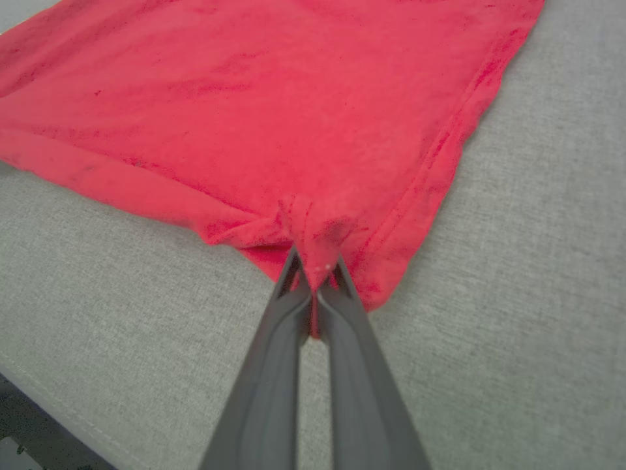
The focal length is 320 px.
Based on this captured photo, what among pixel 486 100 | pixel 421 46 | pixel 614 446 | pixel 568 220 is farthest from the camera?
pixel 421 46

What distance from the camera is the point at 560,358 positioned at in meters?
0.129

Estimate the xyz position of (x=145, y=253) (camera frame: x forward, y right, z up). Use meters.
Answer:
(0.179, -0.095, -0.010)

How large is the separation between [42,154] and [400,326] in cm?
25.1

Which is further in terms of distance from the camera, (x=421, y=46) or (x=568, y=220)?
(x=421, y=46)

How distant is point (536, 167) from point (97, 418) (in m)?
0.258

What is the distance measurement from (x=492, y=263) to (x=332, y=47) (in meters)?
0.169

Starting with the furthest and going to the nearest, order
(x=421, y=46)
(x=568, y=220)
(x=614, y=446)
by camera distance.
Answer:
(x=421, y=46) → (x=568, y=220) → (x=614, y=446)

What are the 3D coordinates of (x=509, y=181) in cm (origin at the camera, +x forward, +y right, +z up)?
(15.9, 9.9, 2.7)

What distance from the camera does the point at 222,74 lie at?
0.715 feet

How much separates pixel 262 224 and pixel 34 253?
15.1 cm

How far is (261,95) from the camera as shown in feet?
0.675

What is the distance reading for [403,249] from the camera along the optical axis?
15.0 cm

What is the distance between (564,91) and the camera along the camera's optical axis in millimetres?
180

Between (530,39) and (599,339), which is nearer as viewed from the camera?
(599,339)

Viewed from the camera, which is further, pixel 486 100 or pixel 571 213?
pixel 486 100

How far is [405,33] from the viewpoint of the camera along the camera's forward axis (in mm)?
210

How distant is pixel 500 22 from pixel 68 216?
1.001 ft

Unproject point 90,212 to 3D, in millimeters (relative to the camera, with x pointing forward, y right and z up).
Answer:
(196, -139, 14)

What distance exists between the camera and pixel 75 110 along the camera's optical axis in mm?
225

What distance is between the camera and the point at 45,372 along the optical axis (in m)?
0.170

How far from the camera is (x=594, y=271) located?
0.453 ft

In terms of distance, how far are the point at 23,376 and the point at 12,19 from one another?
41.3 centimetres
